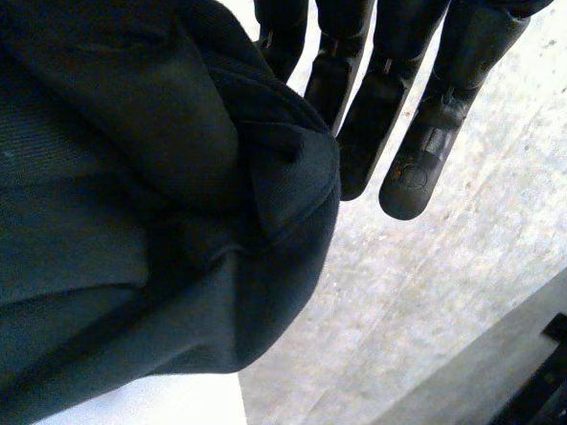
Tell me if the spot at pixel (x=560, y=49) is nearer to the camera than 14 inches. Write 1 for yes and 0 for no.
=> 0
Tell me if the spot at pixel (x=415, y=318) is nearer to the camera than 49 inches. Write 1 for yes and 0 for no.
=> 1
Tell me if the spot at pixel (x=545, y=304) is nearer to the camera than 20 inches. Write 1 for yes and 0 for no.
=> 0
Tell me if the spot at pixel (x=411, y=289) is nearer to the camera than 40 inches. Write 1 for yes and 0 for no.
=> 1
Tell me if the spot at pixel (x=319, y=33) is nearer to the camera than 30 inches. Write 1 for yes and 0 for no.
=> 1
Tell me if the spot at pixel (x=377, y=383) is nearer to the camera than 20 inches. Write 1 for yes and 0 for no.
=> 0
